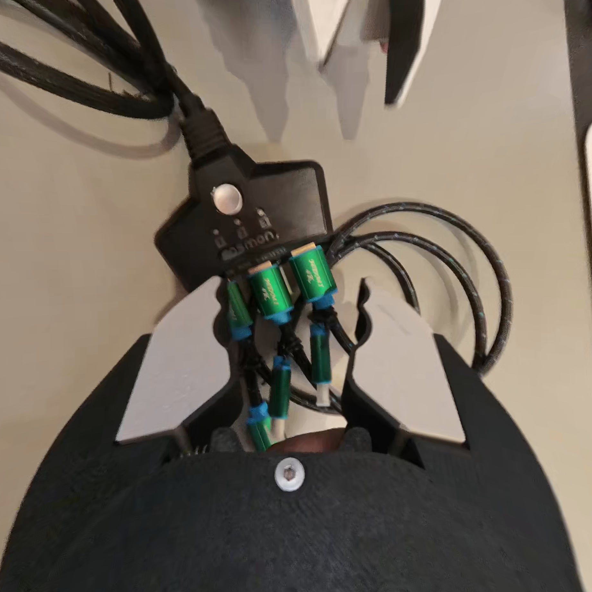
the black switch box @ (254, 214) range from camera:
13.4 cm
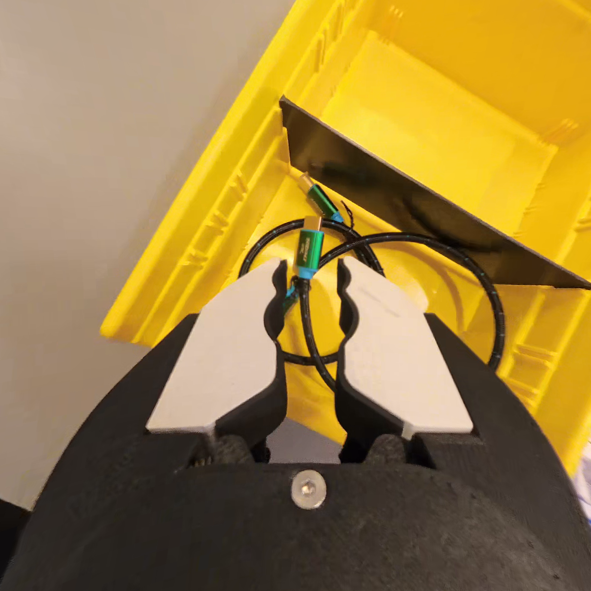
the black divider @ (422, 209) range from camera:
17.3 cm
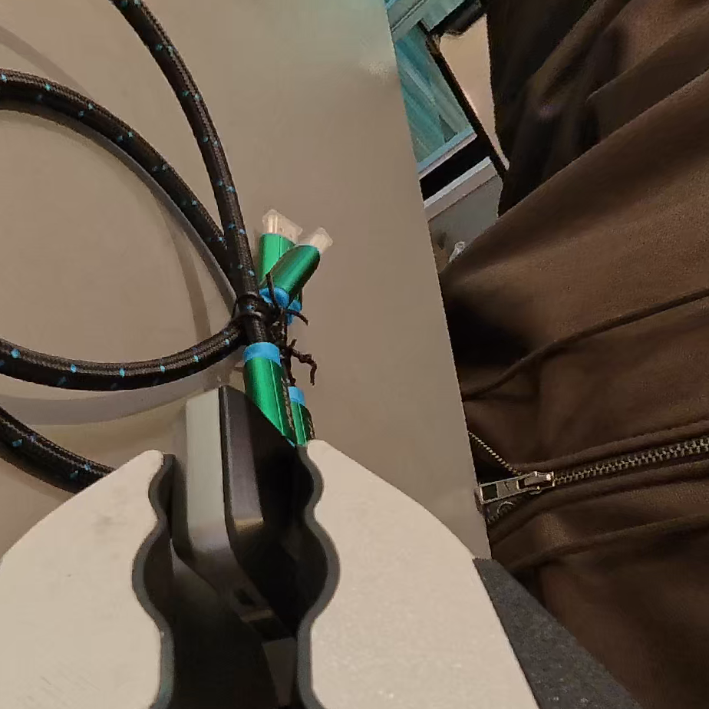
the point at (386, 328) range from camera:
31.4 cm
